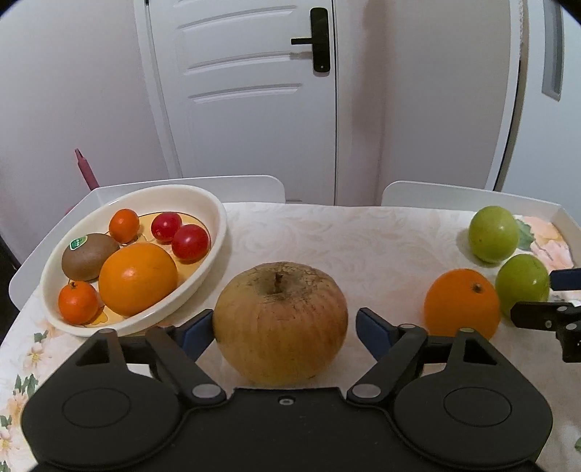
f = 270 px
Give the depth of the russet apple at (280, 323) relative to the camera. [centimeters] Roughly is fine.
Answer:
Somewhere near 11 centimeters.
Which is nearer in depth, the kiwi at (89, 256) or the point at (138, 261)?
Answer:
The point at (138, 261) is in front.
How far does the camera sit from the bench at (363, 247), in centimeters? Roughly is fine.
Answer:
That's 24 centimeters.
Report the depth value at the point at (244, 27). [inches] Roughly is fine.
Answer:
Estimated at 31 inches.
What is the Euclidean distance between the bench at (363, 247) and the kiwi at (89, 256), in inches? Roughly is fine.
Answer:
My estimate is 10 inches.
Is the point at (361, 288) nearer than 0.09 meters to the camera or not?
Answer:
No.
